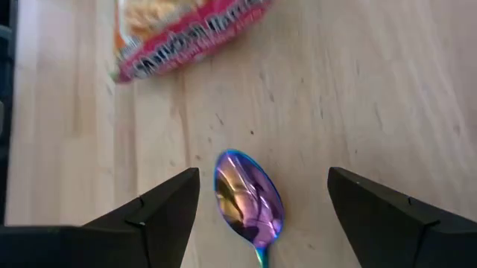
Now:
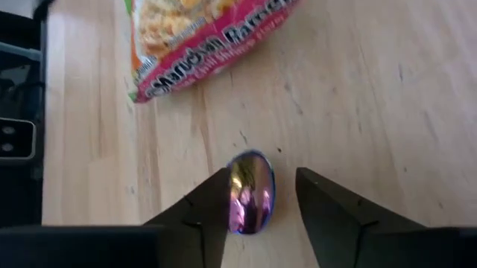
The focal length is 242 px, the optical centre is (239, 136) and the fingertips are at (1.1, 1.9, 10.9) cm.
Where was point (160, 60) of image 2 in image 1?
[144, 42]
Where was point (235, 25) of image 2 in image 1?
[218, 15]
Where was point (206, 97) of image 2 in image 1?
[186, 81]
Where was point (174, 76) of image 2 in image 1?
[156, 59]
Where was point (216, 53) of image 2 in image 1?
[198, 40]
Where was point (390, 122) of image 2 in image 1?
[347, 109]
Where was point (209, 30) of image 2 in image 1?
[193, 17]
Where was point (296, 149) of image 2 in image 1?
[267, 132]
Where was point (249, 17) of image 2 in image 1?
[230, 8]
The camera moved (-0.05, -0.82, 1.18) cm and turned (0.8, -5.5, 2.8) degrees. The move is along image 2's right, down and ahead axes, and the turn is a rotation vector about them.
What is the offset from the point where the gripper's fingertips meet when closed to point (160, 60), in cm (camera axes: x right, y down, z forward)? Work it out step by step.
In image 1: (144, 42)
Lens distortion: small
Without the rotation = (144, 42) rotated by (-0.8, 5.5, -2.8) degrees = (166, 53)
Shift in y = 53 − 60 = -7 px, too small to triangulate
Depth ≈ 13.1 cm
Right of the camera = (x − centre x) × depth ÷ focal length = (160 − 239) × 13.1 ÷ 242 = -4.3 cm
Down from the camera = (y − centre y) × depth ÷ focal length = (60 − 136) × 13.1 ÷ 242 = -4.1 cm
From the fingertips = (right, down, depth) − fingertips = (-4.3, -4.1, 13.1) − (1.1, 1.9, 10.9) = (-5.4, -6.0, 2.2) cm
Is that point where the fingertips would close? no
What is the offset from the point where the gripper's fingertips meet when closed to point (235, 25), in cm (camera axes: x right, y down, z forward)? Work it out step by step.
In image 1: (218, 15)
Lens distortion: small
Without the rotation = (218, 15) rotated by (-0.8, 5.5, -2.8) degrees = (236, 20)
Shift in y = 20 − 25 = -5 px, too small to triangulate
Depth ≈ 10.8 cm
Right of the camera = (x − centre x) × depth ÷ focal length = (235 − 239) × 10.8 ÷ 242 = -0.2 cm
Down from the camera = (y − centre y) × depth ÷ focal length = (25 − 136) × 10.8 ÷ 242 = -5.0 cm
From the fingertips = (right, down, depth) − fingertips = (-0.2, -5.0, 10.8) − (1.1, 1.9, 10.9) = (-1.3, -6.9, -0.1) cm
Is that point where the fingertips would close? no
